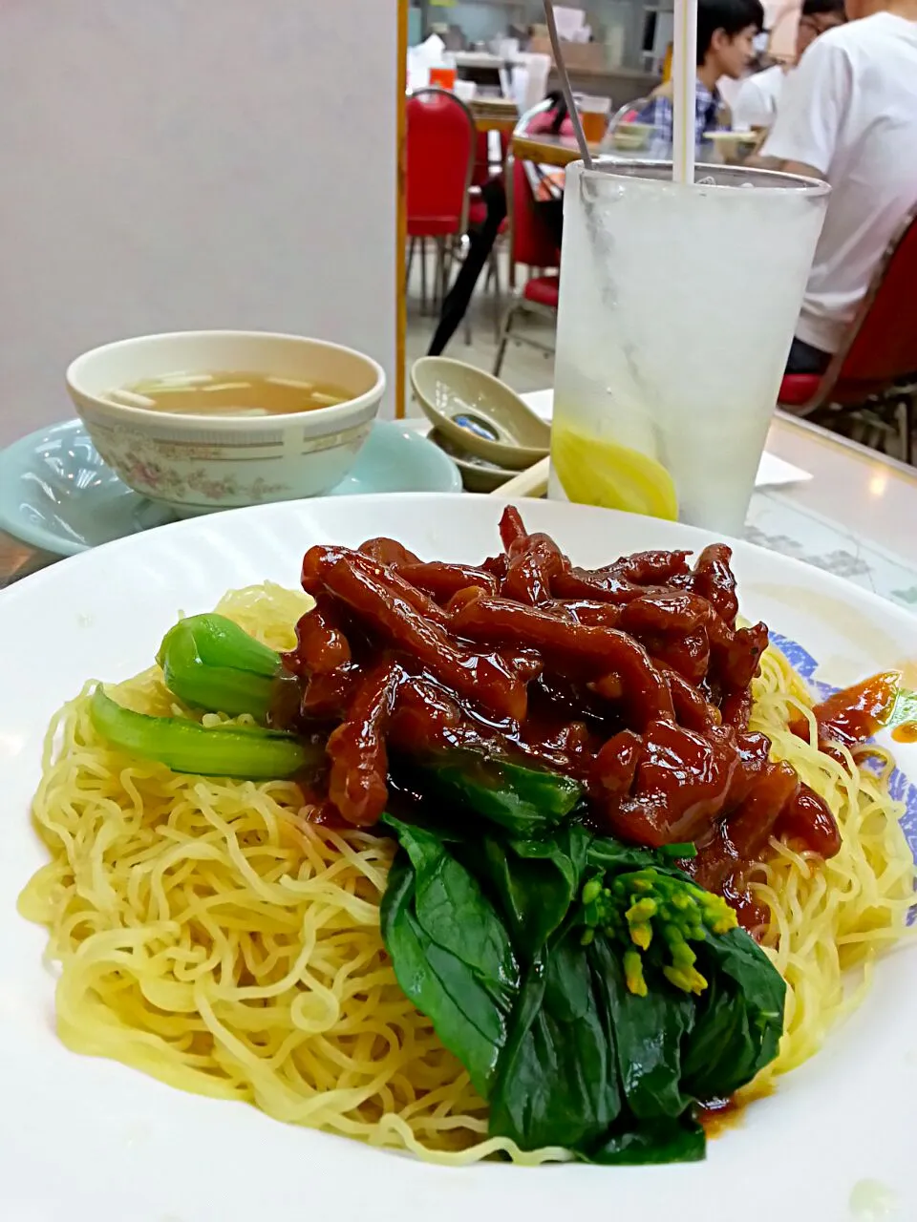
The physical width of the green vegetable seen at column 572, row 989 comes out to 8 cm.
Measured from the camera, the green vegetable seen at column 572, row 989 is 32 cm away.
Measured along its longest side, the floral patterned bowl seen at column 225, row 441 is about 10 cm.
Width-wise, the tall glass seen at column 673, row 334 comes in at 8 cm.
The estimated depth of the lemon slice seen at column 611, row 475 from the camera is 48 cm.
